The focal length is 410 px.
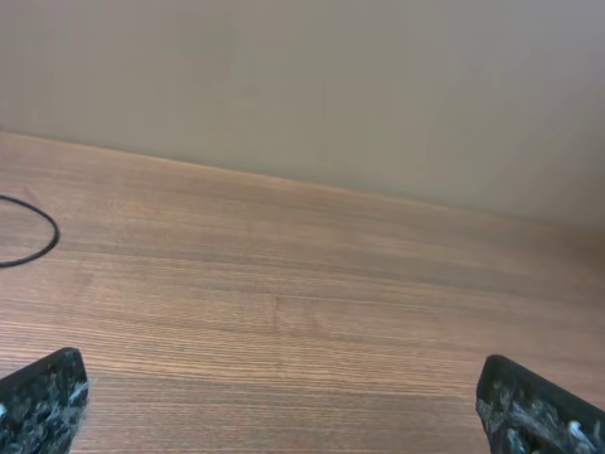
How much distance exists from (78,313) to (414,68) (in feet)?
1.718

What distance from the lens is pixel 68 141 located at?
0.563m

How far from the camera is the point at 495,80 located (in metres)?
0.612

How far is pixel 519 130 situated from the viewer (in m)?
0.660

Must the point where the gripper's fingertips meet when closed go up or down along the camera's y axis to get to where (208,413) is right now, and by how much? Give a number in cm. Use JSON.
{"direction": "down", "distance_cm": 8.9}

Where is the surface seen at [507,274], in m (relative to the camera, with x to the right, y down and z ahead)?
(0.268, 0.062, 0.543)

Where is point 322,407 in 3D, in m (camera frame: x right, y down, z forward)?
(0.014, 0.130, 0.293)

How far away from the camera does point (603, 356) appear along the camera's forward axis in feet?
1.434

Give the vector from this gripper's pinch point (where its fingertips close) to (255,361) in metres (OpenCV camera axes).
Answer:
(-0.032, 0.070, 0.218)

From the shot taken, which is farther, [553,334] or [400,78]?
[400,78]

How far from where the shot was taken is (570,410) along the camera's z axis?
2.72 inches

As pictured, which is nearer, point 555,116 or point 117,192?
point 117,192

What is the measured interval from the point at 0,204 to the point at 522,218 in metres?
0.775

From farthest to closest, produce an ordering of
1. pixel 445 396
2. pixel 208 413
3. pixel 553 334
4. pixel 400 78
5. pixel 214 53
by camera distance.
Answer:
pixel 400 78
pixel 214 53
pixel 553 334
pixel 445 396
pixel 208 413

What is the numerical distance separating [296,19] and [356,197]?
263mm

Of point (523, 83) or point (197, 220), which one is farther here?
point (523, 83)

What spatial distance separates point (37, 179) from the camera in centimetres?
45.6

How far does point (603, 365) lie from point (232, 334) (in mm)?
378

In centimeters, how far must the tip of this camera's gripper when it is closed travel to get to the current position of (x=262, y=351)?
23.9

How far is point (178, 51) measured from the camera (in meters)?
0.534

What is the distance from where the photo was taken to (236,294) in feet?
1.227

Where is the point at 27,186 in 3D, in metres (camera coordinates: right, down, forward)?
(-0.307, -0.046, 0.441)

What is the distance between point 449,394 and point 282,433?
0.149m

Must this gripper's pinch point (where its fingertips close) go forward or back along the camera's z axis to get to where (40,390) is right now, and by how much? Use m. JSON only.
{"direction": "back", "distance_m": 0.020}

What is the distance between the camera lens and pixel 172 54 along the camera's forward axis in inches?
21.04

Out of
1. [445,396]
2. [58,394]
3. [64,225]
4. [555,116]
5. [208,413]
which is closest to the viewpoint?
[58,394]

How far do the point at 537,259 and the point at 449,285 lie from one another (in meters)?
0.214
